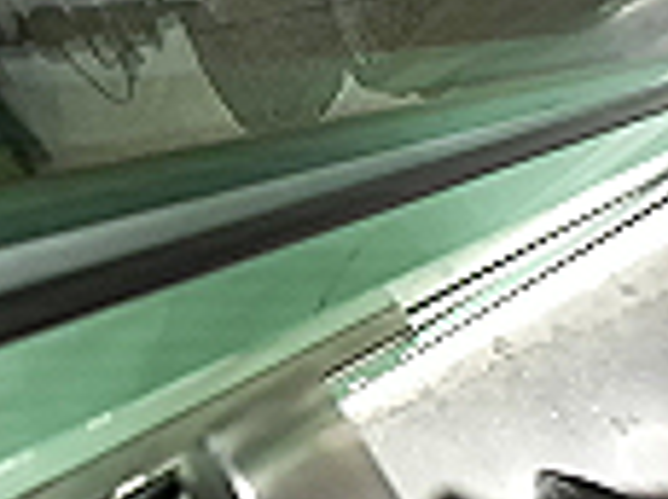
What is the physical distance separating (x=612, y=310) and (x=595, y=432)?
0.808 feet

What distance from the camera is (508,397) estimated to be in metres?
1.165

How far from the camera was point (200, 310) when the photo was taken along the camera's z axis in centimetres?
13.4

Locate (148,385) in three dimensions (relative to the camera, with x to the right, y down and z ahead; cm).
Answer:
(-5.2, 3.8, 14.4)

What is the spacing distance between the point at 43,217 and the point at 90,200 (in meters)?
0.011

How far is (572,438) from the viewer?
1.081 metres

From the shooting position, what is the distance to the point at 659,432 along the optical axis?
97.2cm

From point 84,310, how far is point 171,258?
0.074ft

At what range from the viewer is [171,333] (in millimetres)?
133

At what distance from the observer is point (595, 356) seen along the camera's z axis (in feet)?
3.376

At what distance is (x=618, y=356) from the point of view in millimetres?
1001

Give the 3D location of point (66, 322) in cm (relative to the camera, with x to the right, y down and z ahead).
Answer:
(-5.7, 1.5, 10.8)

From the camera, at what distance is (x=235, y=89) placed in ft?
0.518

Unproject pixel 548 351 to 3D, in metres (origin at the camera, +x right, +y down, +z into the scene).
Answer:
(0.429, 0.204, 1.087)

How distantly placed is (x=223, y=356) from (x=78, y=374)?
0.048 metres

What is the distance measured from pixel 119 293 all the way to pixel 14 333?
0.072ft

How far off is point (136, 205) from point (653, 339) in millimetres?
1044

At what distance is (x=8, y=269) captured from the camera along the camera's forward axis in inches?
4.10
